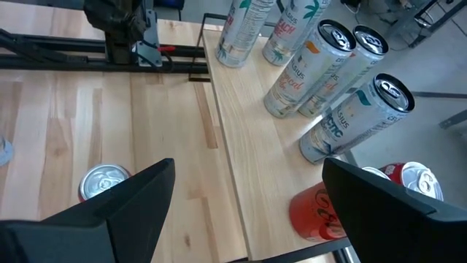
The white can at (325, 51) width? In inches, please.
2.0
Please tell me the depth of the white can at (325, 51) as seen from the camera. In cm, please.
27.8
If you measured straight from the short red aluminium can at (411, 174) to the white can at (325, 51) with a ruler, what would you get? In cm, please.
16.5
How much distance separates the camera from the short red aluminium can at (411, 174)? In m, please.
0.252
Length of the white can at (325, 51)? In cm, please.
15.7
